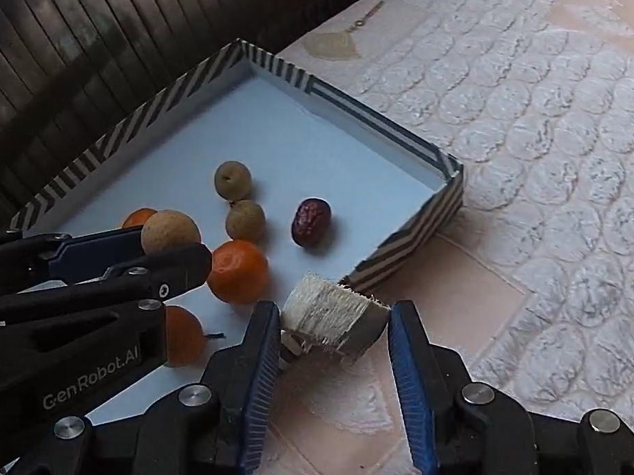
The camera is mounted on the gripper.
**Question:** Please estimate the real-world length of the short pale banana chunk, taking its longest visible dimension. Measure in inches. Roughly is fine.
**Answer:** Approx. 1 in

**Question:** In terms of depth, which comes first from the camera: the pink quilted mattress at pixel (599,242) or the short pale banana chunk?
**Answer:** The short pale banana chunk

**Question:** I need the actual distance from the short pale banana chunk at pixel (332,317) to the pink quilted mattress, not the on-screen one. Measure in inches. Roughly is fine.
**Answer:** Approx. 7 in

